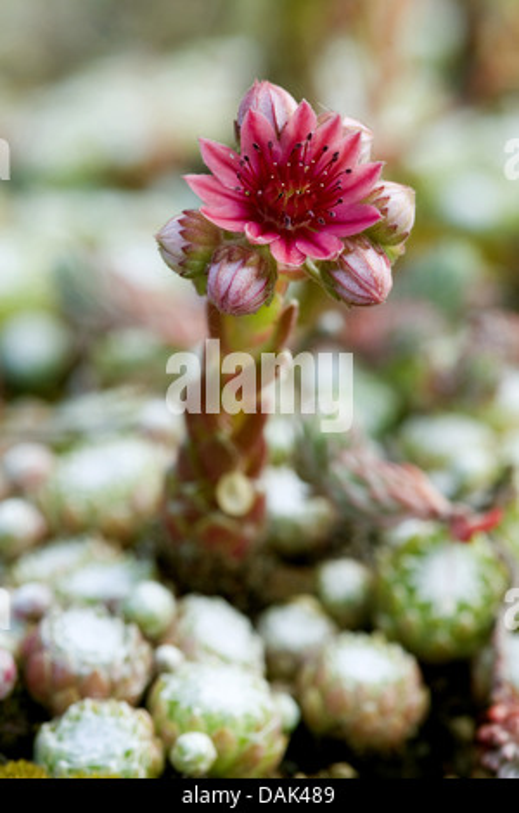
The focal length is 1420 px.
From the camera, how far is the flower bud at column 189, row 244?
It's 13.7cm away.
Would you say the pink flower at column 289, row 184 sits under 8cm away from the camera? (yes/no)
no
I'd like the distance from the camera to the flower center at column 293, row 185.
Close to 14.2cm.
